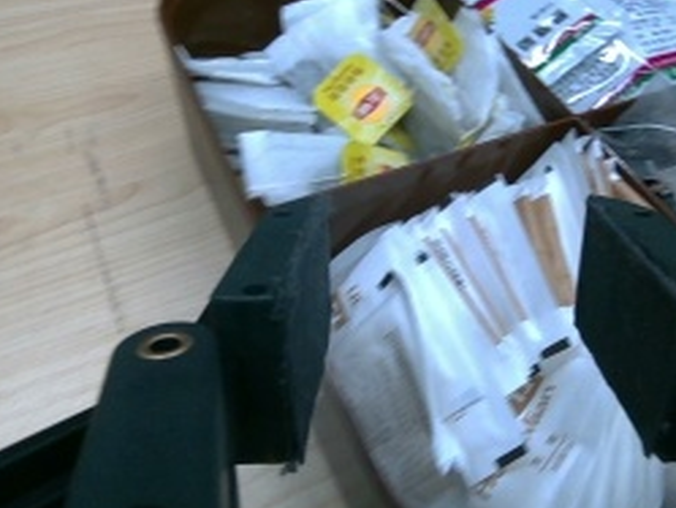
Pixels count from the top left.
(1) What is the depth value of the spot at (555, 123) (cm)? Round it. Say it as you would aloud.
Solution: Twenty centimetres.
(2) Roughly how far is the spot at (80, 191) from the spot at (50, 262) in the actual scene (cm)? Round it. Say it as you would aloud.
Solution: Four centimetres.
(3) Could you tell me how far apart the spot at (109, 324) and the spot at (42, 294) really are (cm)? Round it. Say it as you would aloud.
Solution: Three centimetres.
